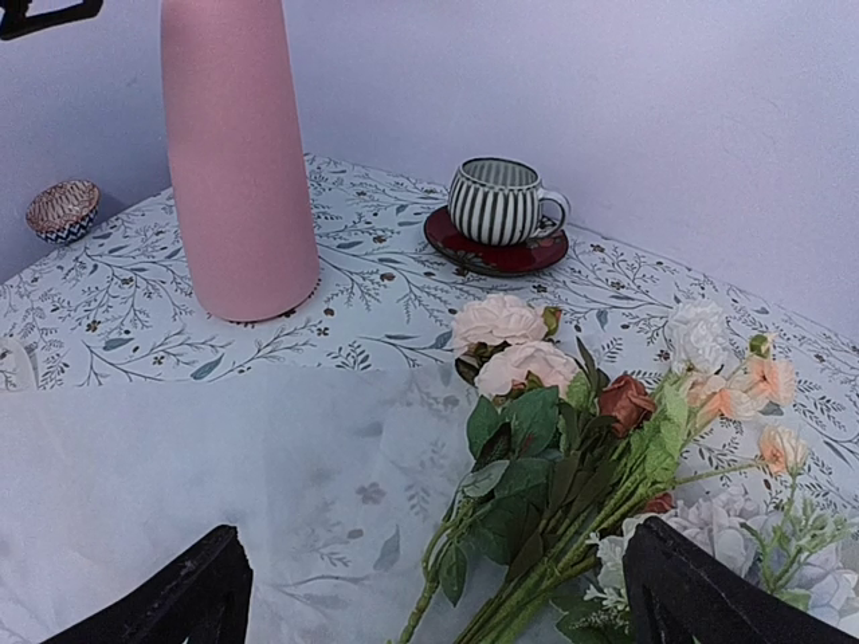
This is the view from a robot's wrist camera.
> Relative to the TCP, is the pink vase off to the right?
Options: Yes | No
No
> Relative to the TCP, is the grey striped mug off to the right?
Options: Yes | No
Yes
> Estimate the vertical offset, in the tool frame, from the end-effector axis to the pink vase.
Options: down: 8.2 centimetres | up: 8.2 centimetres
up: 8.2 centimetres
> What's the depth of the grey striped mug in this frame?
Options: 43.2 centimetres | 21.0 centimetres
43.2 centimetres
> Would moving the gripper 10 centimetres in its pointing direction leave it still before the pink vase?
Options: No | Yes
Yes
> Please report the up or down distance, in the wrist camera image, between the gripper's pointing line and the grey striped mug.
up: 1.1 centimetres
